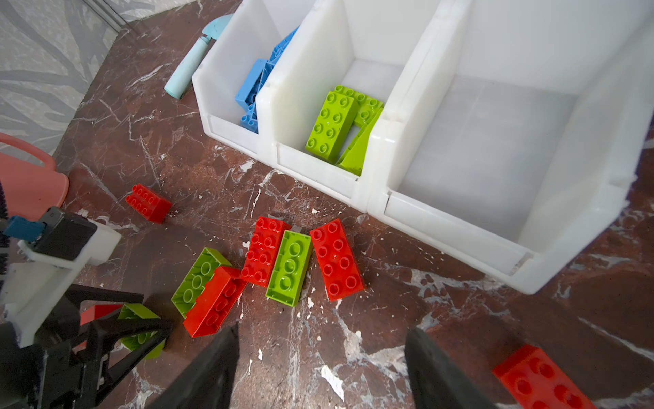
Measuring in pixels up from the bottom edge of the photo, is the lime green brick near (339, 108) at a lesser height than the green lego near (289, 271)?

no

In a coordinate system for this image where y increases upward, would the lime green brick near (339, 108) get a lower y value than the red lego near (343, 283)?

no

